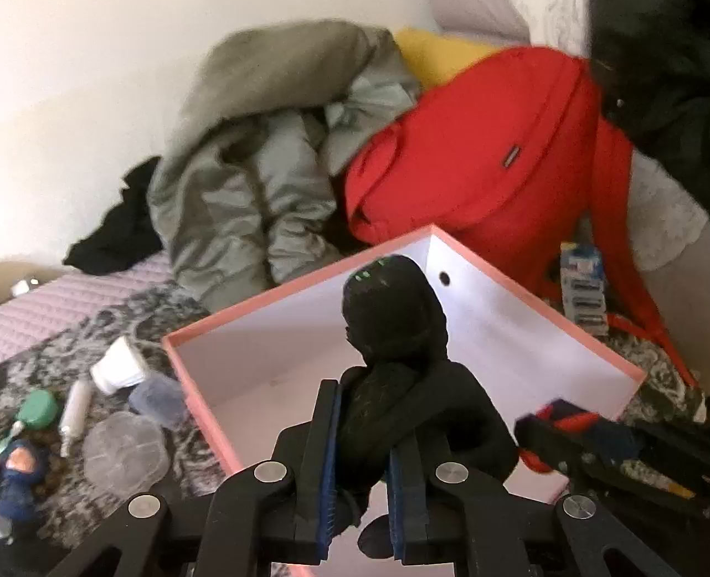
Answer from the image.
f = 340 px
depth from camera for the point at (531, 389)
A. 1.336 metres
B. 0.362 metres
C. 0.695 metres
B
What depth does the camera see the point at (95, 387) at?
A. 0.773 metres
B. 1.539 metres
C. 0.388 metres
C
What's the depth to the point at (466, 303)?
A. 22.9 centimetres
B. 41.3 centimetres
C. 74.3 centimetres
B
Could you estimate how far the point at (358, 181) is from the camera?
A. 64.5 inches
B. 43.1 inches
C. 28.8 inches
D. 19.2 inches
D
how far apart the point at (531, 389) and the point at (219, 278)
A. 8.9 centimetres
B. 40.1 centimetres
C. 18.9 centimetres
B
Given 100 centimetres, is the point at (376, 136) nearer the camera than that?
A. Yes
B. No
A
